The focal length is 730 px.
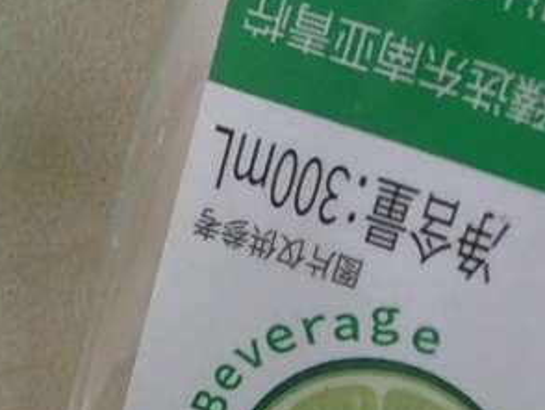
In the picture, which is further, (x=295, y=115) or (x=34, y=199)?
(x=34, y=199)

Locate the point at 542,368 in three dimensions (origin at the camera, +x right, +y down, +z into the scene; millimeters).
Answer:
(18, 11, 46)

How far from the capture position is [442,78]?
0.047 metres

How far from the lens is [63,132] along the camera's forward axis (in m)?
0.101

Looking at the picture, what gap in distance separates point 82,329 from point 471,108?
0.241 ft

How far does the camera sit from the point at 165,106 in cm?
9.5

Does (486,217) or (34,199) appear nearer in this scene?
(486,217)

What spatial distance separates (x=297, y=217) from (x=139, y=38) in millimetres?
54

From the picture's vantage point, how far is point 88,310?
0.339 feet

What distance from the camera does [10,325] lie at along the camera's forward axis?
0.107 m

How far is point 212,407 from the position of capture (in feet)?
0.176

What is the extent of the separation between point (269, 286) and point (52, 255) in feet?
0.198

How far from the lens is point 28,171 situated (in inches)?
4.07

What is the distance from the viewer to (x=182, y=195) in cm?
5.3

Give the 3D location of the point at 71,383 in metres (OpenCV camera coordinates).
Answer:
(-0.028, 0.025, 0.106)

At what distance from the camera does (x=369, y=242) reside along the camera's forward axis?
4.9cm

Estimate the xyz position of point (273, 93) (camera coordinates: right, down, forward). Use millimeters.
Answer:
(0, -7, 50)

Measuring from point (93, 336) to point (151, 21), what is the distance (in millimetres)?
42

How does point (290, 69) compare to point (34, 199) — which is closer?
point (290, 69)
